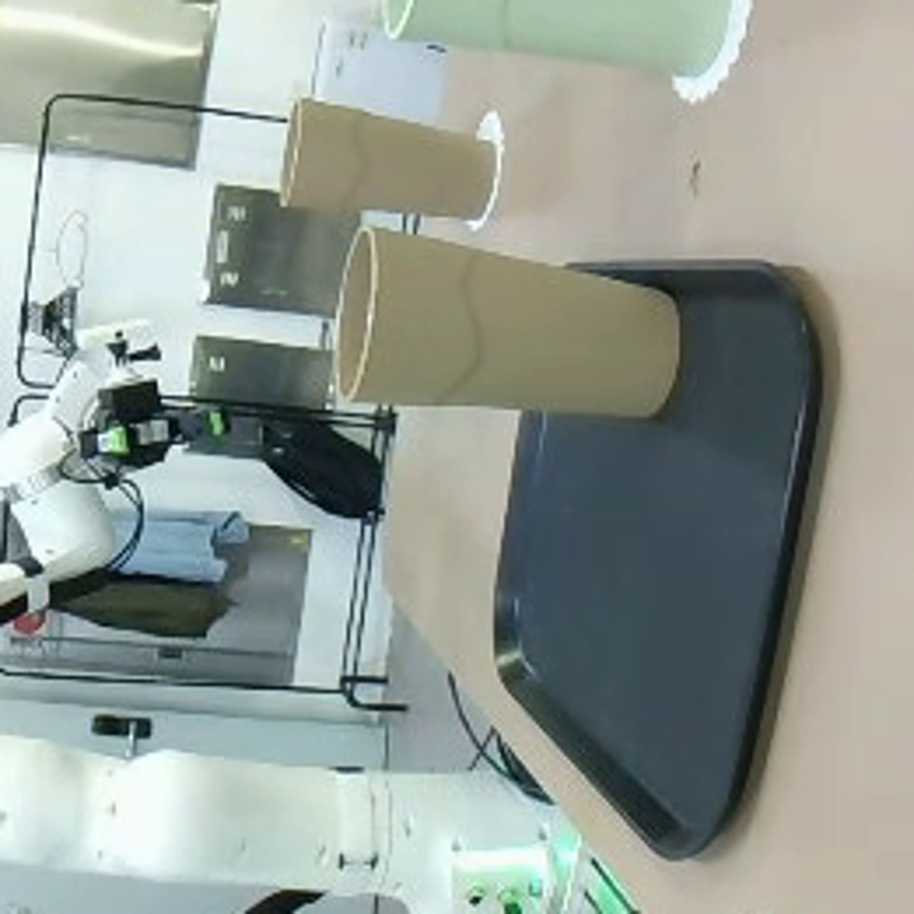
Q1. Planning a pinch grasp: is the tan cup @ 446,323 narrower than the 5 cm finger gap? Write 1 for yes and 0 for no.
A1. 0

